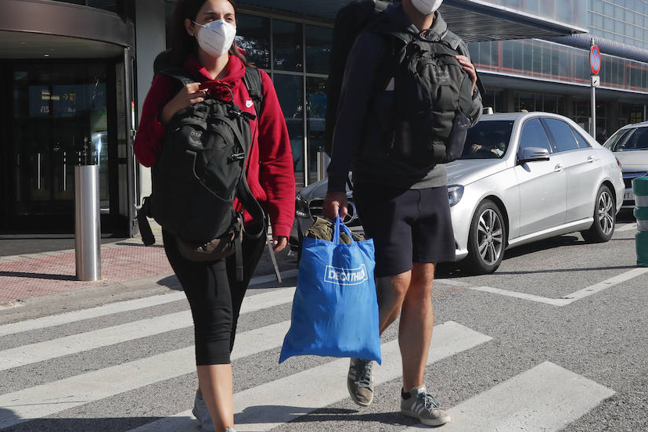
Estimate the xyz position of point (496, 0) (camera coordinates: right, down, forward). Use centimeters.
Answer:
(355, -445, 1713)

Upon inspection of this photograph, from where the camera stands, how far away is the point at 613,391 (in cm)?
423

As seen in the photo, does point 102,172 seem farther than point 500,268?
Yes

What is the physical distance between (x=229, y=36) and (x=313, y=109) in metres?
14.7

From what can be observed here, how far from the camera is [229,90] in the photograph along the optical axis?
3300 millimetres

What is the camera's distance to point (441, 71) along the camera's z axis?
350cm

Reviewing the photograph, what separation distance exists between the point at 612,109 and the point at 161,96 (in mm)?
39023

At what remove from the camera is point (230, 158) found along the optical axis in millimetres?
3177

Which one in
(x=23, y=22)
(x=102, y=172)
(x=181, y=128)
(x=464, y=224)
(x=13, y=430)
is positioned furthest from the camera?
(x=102, y=172)

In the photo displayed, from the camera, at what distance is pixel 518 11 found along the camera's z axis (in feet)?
58.2

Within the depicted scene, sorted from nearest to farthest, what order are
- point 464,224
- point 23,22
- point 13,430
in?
point 13,430, point 464,224, point 23,22

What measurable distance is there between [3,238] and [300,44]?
7309mm

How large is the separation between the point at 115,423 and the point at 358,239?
1.49 metres

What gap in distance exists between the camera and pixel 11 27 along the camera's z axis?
10.2m

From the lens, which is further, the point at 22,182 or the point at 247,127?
the point at 22,182

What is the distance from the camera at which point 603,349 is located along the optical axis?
505 cm

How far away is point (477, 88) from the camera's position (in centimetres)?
389

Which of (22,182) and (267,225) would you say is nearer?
(267,225)

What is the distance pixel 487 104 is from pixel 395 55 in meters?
25.8

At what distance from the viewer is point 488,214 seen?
26.4ft

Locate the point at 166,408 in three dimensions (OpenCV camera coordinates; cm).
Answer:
(-77, 95, 432)

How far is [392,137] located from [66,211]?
11.3 meters

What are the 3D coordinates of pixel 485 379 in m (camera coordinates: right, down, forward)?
(0.87, 0.88, 4.51)
